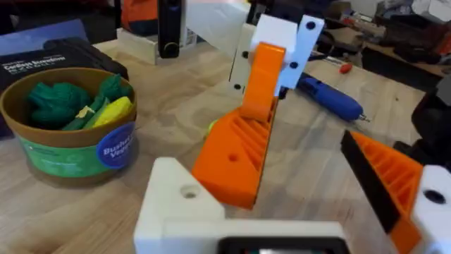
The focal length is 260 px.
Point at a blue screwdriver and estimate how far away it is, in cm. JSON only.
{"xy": [343, 106], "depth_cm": 54.7}
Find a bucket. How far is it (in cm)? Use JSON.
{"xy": [79, 157], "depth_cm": 27.6}
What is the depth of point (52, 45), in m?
0.464
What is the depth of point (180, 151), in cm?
39.7
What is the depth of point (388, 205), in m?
0.118
